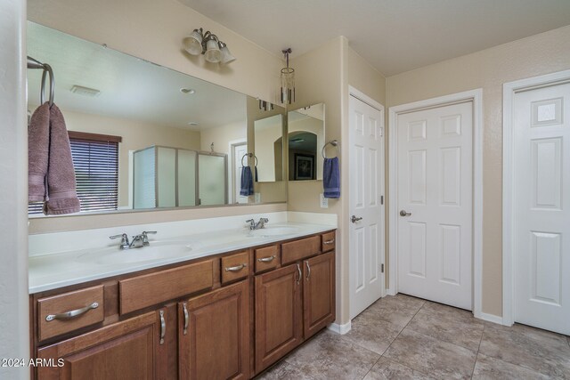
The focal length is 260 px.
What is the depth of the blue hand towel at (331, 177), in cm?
211.7
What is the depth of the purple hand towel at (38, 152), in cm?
102.3
